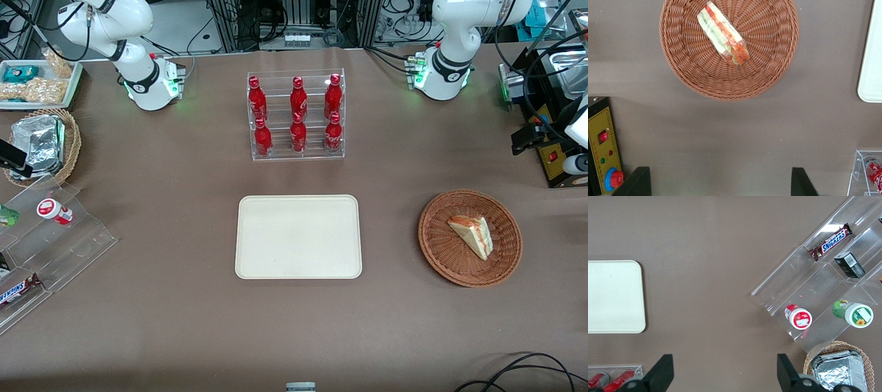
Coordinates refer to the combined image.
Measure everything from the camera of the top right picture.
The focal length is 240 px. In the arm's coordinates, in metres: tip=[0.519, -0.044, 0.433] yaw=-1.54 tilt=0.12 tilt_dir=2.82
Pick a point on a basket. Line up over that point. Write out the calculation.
Basket: at (690, 75)
Where the gripper would land: (741, 68)
Error right in the image: about -0.114 m
Error up in the image: about -0.012 m
Image right, in the arm's axes = (cos(yaw), sin(yaw)) = (cos(-1.54), sin(-1.54)) = (0.031, -1.000)
Image up, in the arm's axes = (-sin(yaw), cos(yaw)) = (1.000, 0.031)
Move = error right * image right + error up * image up = -0.114 * (0.031, -1.000) + (-0.012) * (1.000, 0.031) = (-0.016, 0.114) m
New position = tip + move = (0.519, -0.044) + (-0.016, 0.114) = (0.503, 0.070) m
Distance to move = sqrt((-0.016)^2 + 0.114^2) = 0.115 m
Lined up already (within 0.02 m)? 0.115 >= 0.02, so no
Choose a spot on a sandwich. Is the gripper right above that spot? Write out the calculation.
Sandwich: at (721, 32)
Where the gripper would land: (741, 68)
Error right in the image: about -0.032 m
Error up in the image: about 0.084 m
Image right, in the arm's axes = (cos(yaw), sin(yaw)) = (cos(-1.54), sin(-1.54)) = (0.031, -1.000)
Image up, in the arm's axes = (-sin(yaw), cos(yaw)) = (1.000, 0.031)
Move = error right * image right + error up * image up = -0.032 * (0.031, -1.000) + 0.084 * (1.000, 0.031) = (0.083, 0.035) m
New position = tip + move = (0.519, -0.044) + (0.083, 0.035) = (0.602, -0.009) m
Distance to move = sqrt(0.083^2 + 0.035^2) = 0.090 m
Lined up (within 0.02 m)? 0.090 >= 0.02, so no
